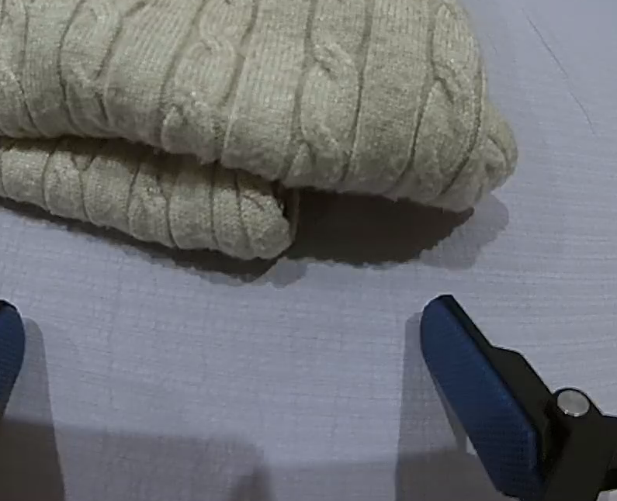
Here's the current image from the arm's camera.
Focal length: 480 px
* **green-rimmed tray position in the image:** can't see any green-rimmed tray
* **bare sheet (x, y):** <577, 172>
